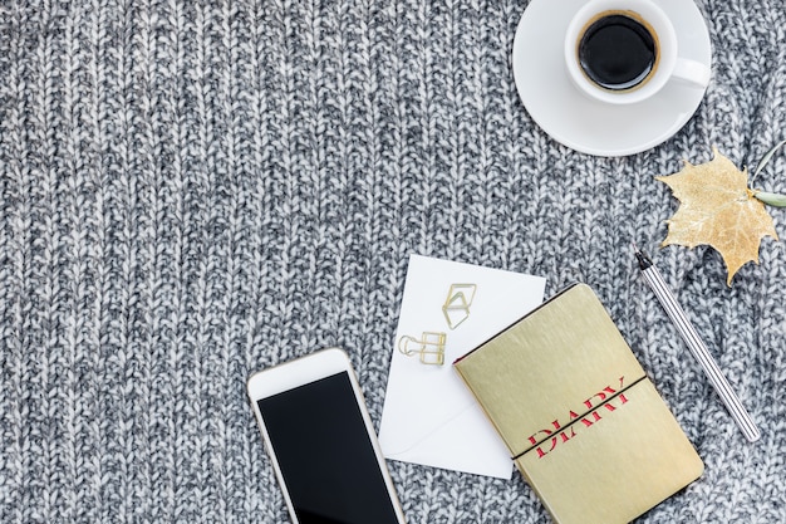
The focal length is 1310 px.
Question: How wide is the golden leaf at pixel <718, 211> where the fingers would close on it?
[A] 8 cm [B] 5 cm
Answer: [A] 8 cm

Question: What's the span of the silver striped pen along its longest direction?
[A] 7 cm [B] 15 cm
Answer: [B] 15 cm

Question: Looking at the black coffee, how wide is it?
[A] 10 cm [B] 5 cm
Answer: [B] 5 cm

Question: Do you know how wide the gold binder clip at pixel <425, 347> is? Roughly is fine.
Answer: 2 cm

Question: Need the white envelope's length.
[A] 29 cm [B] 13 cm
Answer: [B] 13 cm

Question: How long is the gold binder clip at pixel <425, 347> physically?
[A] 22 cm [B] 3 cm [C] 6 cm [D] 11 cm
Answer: [B] 3 cm

